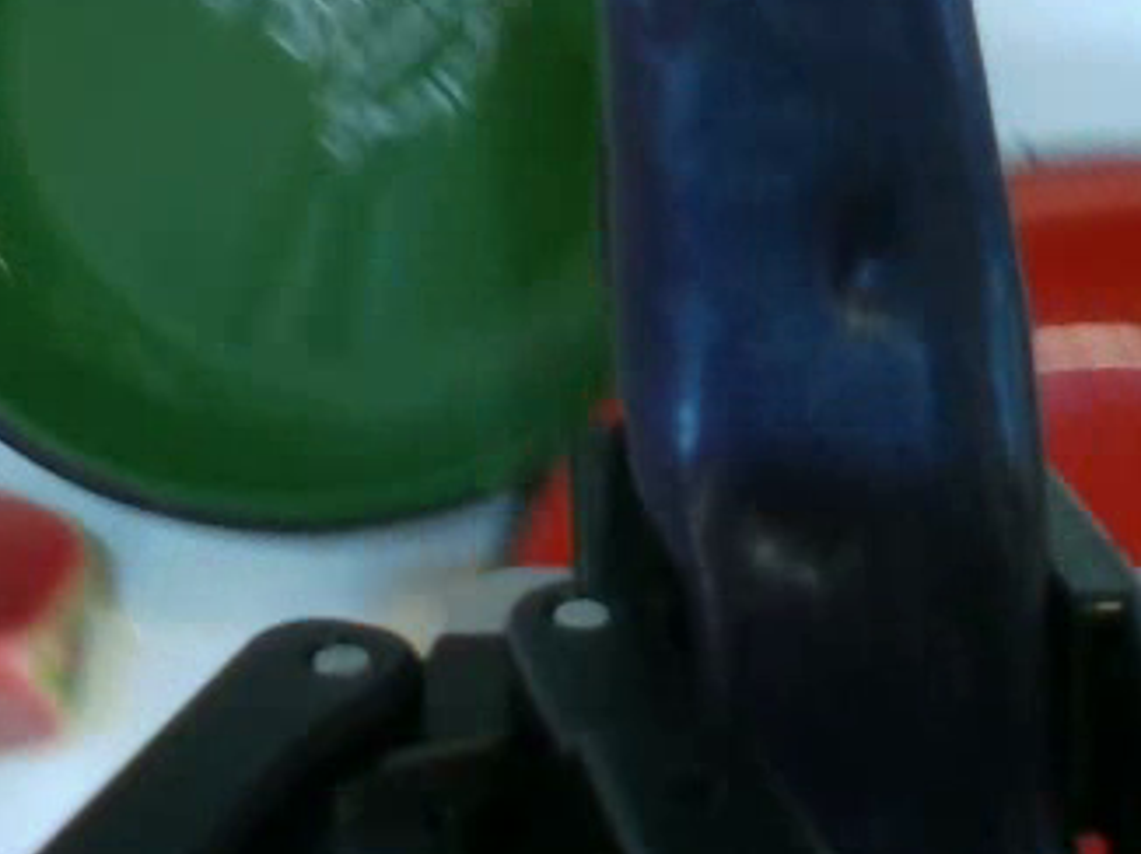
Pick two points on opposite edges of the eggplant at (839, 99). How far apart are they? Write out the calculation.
Real size ≈ 2.8 cm
Edge pixels: (608, 122), (984, 85)
Apparent size = √((984 - 608)² + (122 - 85)²) = 378 px
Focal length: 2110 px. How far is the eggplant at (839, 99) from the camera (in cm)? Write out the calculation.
Depth = focal length × real size / apparent size = 2110 × 2.8 / 378 = 15.6 cm
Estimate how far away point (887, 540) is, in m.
0.145
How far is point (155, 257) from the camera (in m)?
0.451
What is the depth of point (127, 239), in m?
0.453
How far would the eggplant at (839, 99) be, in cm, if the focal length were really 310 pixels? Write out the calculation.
Depth = focal length × real size / apparent size = 310 × 2.8 / 378 = 2.3 cm
